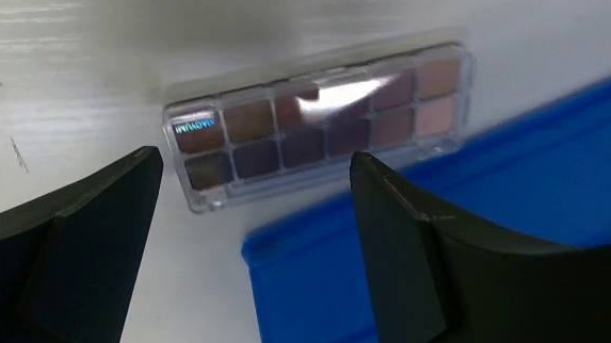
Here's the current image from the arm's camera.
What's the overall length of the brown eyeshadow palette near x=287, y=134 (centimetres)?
I'd guess 13.4 cm.
